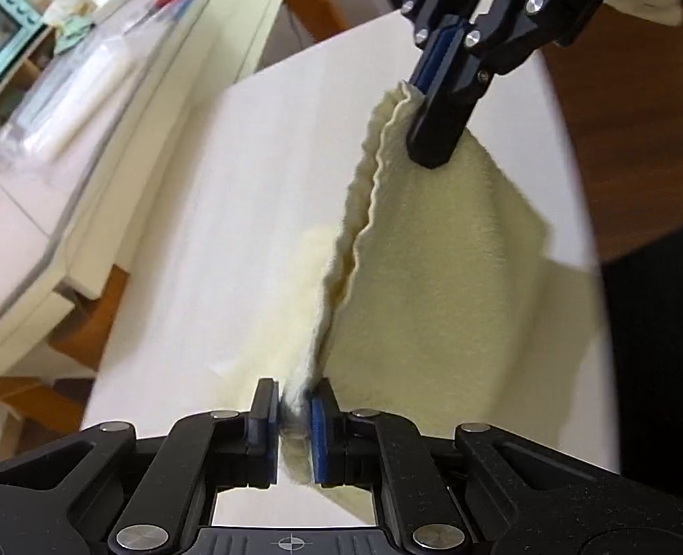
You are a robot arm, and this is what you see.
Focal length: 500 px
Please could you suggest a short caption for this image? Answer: Two grippers handling a yellow cloth
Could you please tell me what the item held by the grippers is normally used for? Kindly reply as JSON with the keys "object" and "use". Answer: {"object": "cloth", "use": "wiping or drying surfaces"}
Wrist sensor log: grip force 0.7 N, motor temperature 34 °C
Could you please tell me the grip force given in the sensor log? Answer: The grip force is 0.7 N.
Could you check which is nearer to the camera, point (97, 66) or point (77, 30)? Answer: point (97, 66)
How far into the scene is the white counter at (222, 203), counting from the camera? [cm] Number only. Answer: 40.6
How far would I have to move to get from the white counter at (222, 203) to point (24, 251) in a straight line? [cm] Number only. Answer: 17.9
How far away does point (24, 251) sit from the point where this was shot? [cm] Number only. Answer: 36.8
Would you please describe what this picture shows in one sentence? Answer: Two black robotic grippers hold a folded pale yellow cloth above a pale tabletop, with another cluttered surface at the upper left.
